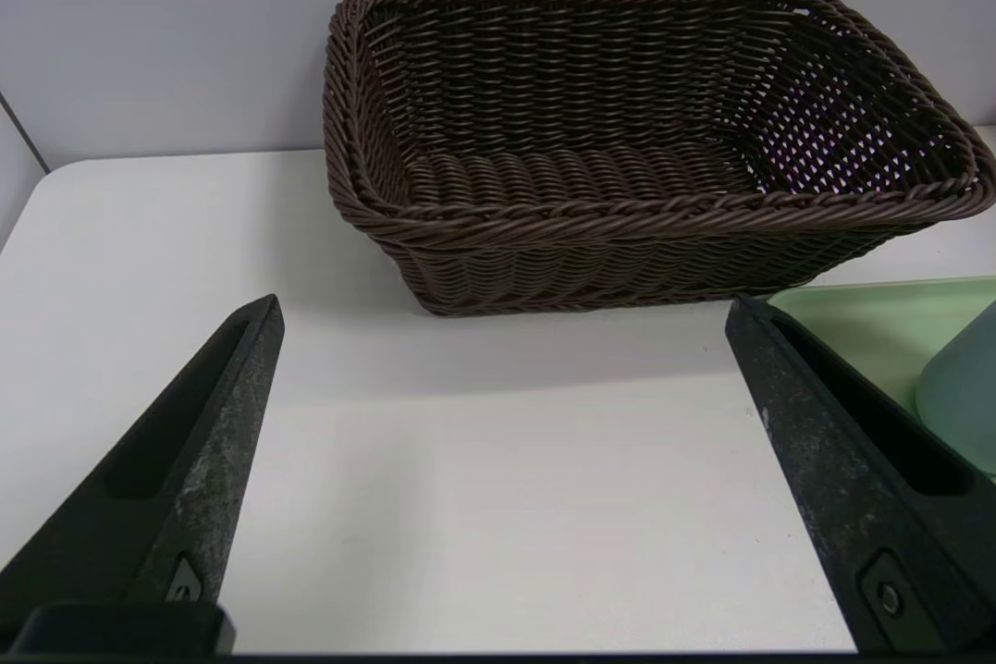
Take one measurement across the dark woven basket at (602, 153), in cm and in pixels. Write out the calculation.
Real span ≈ 28.9 cm
Opposite edges: (327, 157), (991, 157)
Span in pixels = 991 - 327 = 664 px
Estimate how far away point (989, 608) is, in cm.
6.0
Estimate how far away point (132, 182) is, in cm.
39.0
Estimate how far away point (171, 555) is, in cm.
7.0
